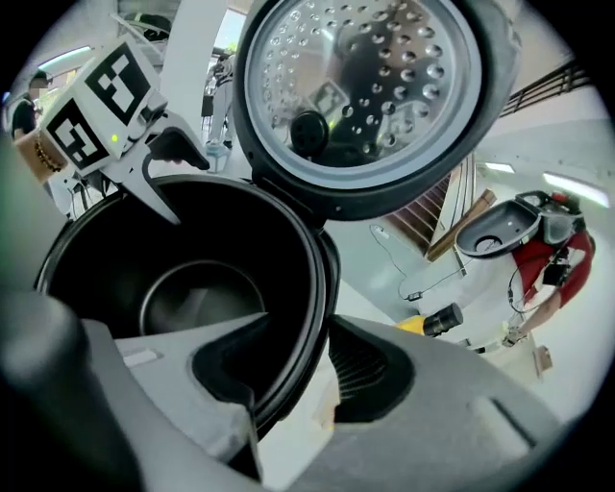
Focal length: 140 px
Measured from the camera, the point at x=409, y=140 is 0.08 m away.
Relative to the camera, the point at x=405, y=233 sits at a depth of 1.94 m.
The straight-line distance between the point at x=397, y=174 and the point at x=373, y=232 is 1.78 m.
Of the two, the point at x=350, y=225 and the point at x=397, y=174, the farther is the point at x=350, y=225.
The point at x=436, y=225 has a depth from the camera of 1.91 m.
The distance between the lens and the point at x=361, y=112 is 0.09 m.
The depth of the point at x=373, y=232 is 1.69 m.
